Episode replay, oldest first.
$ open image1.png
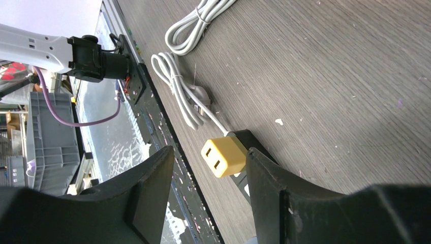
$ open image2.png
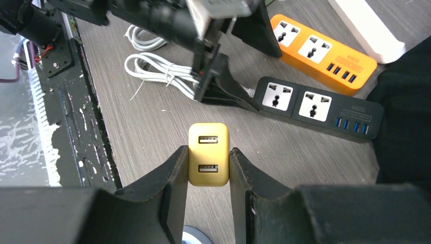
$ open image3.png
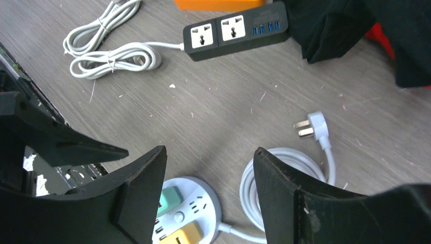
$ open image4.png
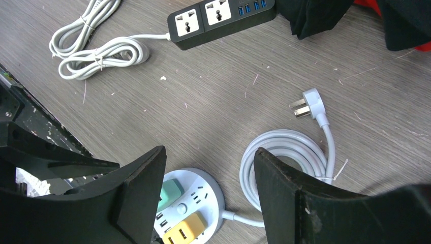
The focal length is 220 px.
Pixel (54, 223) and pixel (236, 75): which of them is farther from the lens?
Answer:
pixel (236, 75)
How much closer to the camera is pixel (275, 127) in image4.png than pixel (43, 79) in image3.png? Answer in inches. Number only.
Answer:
6.8
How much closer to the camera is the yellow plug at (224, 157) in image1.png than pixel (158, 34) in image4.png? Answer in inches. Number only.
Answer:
5.8
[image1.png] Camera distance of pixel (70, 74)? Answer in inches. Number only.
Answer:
17.8
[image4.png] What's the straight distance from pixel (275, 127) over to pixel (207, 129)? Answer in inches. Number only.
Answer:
4.0
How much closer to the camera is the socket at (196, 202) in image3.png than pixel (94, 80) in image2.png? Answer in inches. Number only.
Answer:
5.1
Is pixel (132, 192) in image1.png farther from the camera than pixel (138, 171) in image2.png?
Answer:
Nope
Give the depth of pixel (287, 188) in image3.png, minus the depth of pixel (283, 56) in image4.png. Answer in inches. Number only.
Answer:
-8.9
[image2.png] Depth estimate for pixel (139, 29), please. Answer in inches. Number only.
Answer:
15.1
